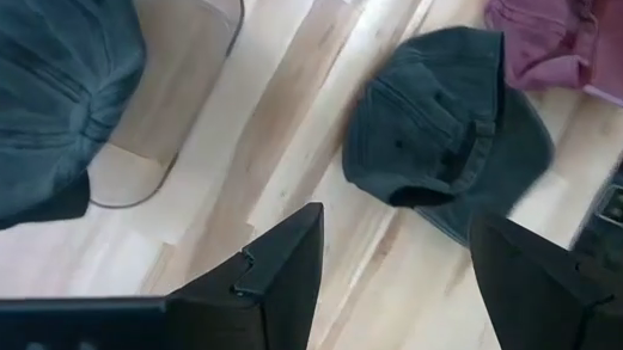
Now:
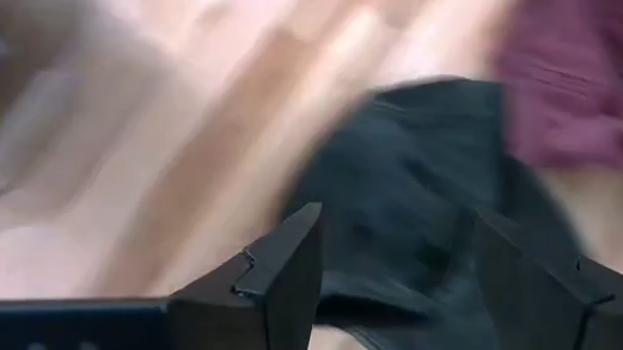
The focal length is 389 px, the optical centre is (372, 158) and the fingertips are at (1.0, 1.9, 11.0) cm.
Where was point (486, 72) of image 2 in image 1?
[483, 20]
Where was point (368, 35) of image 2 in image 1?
out of view
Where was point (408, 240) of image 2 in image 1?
[434, 148]
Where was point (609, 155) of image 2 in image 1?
[571, 82]
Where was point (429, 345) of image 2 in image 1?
[454, 214]
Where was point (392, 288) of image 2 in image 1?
[427, 180]
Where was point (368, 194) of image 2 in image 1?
[406, 117]
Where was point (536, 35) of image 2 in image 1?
out of view
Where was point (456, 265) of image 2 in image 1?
[469, 164]
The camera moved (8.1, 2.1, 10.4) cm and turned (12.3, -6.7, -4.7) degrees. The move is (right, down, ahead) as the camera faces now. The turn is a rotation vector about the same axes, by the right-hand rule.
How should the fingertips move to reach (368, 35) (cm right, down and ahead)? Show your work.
Match in image 1: out of view, so can't triangulate
Depth by eye ≈ 29.8 cm
Right of the camera = (x - centre x) · depth / focal length = (368 - 372) · 29.8 / 389 = -0.3 cm
Down from the camera = (y - centre y) · depth / focal length = (35 - 158) · 29.8 / 389 = -9.4 cm
From the fingertips = (right, down, depth) - fingertips = (-0.3, -9.4, 29.8) - (1.0, 1.9, 11.0) = (-1.3, -11.3, 18.8) cm
Between the fingers? no
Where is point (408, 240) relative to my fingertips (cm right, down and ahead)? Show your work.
Match in image 1: (434, 148)
Lens distortion: small
With the camera's turn undone = (434, 148) rotated by (-12.3, 6.7, 4.7) degrees = (481, 241)
Shift in x = 481 - 408 = 73 px
Pixels from centre = 481 - 372 = 109 px
Depth = (focal length · move right - pixels from centre · move ahead) / shift = (389 · 8.1 - 109 · 10.4) / 73 = (3150.9 - 1133.6) / 73 = 2017.3 / 73 = 27.6 cm
Right of the camera = (x - centre x) · depth / focal length = (408 - 372) · 27.6 / 389 = 2.6 cm
Down from the camera = (y - centre y) · depth / focal length = (240 - 158) · 27.6 / 389 = 5.8 cm
From the fingertips = (right, down, depth) - fingertips = (2.6, 5.8, 27.6) - (1.0, 1.9, 11.0) = (1.6, 3.9, 16.6) cm
Between the fingers? no
